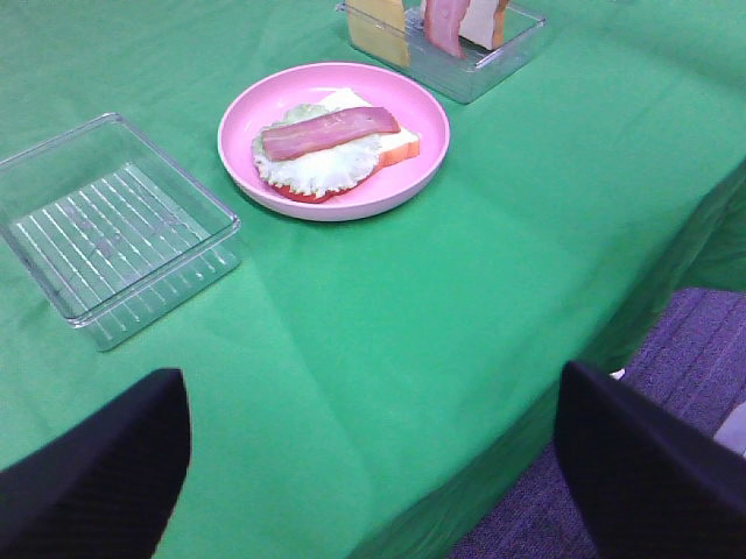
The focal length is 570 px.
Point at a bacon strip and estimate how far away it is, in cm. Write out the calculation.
Pixel: (340, 127)
Endpoints: (264, 147), (392, 115)
Apparent size = √((392 − 264)² + (147 − 115)²) = 132 px
True size ≈ 12.3 cm
Distance from the camera = focal length × true size ÷ apparent size = 570 × 12.3 ÷ 132 = 53.1 cm
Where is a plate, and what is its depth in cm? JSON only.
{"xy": [288, 87], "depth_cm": 58.3}
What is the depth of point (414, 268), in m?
0.460
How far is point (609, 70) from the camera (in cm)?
64.0
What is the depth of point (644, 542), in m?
0.089
